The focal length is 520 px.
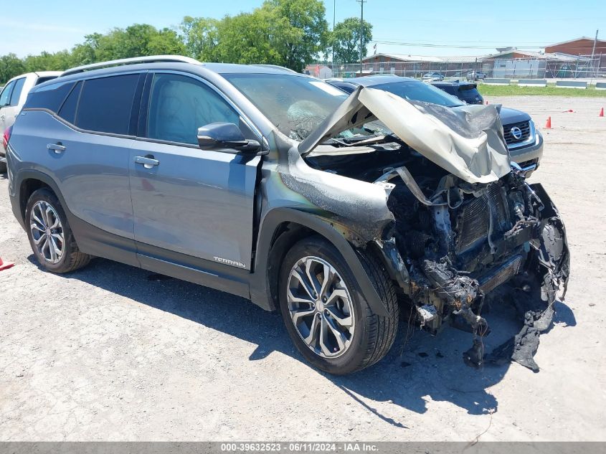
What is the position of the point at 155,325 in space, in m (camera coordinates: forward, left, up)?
(4.37, 1.24, -0.84)

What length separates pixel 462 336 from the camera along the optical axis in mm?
4031

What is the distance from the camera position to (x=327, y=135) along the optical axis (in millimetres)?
3455

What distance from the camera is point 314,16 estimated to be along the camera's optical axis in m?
75.1

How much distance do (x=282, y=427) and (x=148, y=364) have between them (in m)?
1.26

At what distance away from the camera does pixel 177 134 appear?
4.19 metres

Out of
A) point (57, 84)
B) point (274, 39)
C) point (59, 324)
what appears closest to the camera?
point (59, 324)

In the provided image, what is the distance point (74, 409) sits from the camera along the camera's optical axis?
3.30 m

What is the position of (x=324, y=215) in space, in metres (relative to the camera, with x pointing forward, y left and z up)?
(3.27, -0.14, 0.07)

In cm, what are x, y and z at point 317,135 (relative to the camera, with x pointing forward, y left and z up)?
(344, -10, 61)

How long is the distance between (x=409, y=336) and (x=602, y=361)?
1.34m

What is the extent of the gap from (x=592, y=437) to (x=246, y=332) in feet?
8.13

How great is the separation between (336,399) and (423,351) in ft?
2.80

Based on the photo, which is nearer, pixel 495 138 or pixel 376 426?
pixel 376 426

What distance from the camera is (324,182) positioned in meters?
3.29

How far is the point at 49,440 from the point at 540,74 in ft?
205

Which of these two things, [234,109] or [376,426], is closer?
[376,426]

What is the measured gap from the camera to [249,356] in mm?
3846

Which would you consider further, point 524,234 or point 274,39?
point 274,39

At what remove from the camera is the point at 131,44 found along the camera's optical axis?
7450 centimetres

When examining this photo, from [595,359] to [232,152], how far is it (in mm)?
2974

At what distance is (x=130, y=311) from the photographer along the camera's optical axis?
4652 millimetres

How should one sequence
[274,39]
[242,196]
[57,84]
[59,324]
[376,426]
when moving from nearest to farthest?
[376,426]
[242,196]
[59,324]
[57,84]
[274,39]
